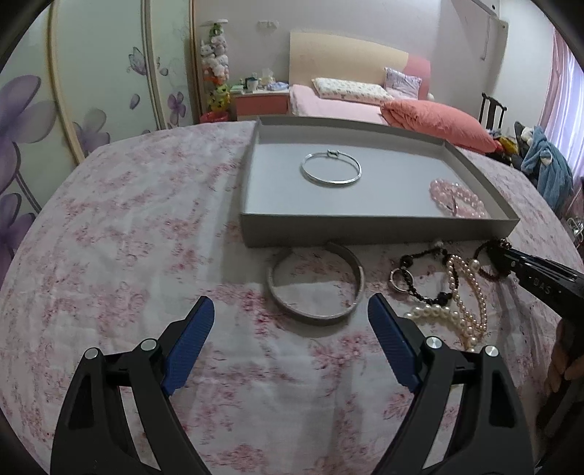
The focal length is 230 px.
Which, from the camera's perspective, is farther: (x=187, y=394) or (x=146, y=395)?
(x=187, y=394)

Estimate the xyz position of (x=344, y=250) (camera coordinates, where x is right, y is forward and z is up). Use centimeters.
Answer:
(4.1, 17.1, -1.0)

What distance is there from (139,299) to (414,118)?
136.1cm

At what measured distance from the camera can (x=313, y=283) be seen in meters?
0.16

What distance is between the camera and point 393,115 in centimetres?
122.7

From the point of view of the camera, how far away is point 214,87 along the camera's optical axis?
5.368 ft

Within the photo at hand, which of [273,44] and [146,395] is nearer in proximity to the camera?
[146,395]

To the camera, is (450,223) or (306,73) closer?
(450,223)

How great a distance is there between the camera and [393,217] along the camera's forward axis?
15.5 centimetres

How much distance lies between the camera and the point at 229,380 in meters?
0.11

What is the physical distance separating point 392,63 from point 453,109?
3.377ft

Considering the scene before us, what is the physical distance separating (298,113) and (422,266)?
4.712 ft

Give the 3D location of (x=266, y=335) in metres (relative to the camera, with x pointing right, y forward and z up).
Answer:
(-0.016, 0.130, -0.061)

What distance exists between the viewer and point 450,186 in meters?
0.24

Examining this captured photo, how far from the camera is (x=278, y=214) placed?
0.492ft

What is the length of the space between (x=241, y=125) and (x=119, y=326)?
0.35 metres

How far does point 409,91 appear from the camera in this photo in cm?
165.2
